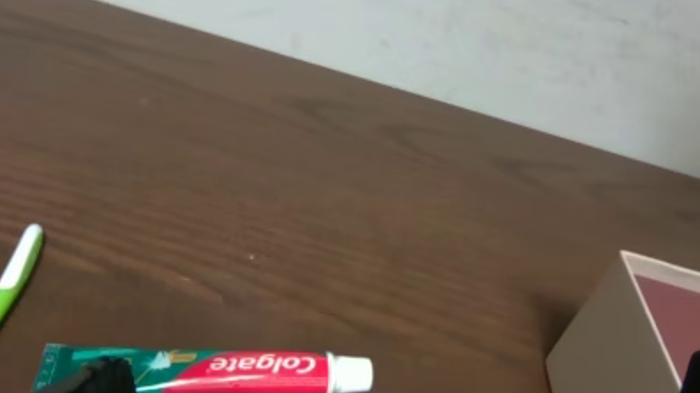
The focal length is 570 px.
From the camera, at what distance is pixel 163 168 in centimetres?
39.9

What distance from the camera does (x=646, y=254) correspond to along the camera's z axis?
0.47 m

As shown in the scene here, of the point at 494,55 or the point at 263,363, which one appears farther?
the point at 494,55

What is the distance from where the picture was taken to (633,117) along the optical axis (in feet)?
2.01

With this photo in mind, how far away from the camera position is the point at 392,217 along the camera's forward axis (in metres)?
0.42

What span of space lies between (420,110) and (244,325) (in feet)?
1.14

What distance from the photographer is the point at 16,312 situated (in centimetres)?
28.2

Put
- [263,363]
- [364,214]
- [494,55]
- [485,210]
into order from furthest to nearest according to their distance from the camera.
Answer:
[494,55] > [485,210] > [364,214] > [263,363]

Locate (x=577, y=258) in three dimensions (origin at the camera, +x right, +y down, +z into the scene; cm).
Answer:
(18.1, 4.9, 44.2)

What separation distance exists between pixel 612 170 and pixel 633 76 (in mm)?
102

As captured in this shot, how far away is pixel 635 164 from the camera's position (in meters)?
0.63

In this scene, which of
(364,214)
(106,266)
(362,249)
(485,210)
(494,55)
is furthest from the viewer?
(494,55)

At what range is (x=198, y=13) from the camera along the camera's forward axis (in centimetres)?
59.3

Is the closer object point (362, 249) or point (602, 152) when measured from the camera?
point (362, 249)

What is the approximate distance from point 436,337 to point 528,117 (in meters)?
0.37

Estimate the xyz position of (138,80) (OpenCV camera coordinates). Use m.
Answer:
(-0.174, -0.096, 0.485)

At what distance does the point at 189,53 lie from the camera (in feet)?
1.80

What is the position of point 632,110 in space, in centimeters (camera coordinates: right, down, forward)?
(31.2, -9.5, 60.6)

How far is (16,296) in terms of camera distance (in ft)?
0.93

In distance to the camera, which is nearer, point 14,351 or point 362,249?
point 14,351

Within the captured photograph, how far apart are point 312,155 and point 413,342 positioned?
0.620 feet

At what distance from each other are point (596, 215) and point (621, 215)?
0.106 ft

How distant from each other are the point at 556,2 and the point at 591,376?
0.40 m
